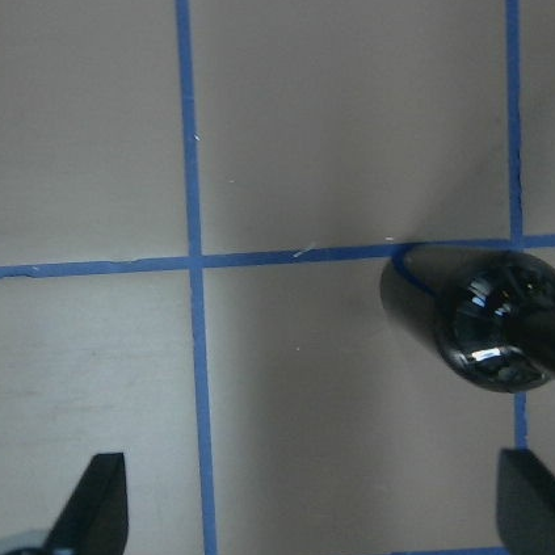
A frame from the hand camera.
TCP to the bottle along tool axis (centimeters) ... 13
planar fingertip move to the bottle (centimeters) ... 10 right, then 1 up
